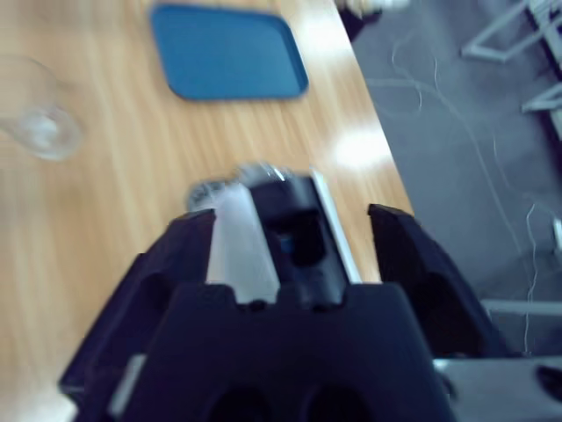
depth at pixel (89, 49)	0.346 metres
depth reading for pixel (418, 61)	1.952 metres
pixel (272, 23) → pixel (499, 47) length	3.222 metres
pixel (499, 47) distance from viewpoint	2.494 metres
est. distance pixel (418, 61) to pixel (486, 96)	0.812 metres
